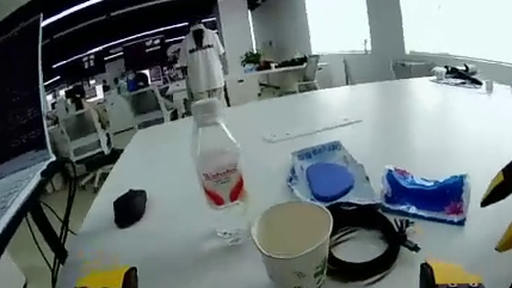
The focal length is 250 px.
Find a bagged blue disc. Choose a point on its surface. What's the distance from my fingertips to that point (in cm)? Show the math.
Where the fingertips would meet: pixel (274, 254), depth ≈ 12.4 cm
Bagged blue disc: pixel (328, 179), depth ≈ 40.6 cm
Ahead = object depth - fingertip depth = 40.6 - 12.4 = 28.2 cm
Right of the fingertips ≈ 8.4 cm
Down from the fingertips ≈ -1.3 cm
Distance = √(ahead² + right² + down²) = √(28.2² + 8.4² + (-1.3)²) = 29.5 cm
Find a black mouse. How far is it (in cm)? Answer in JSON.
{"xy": [130, 206], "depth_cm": 36.9}
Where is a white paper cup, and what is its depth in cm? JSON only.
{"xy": [291, 231], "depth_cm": 23.8}
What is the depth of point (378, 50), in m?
3.061
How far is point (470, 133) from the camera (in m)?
0.534
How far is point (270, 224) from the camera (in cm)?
23.1
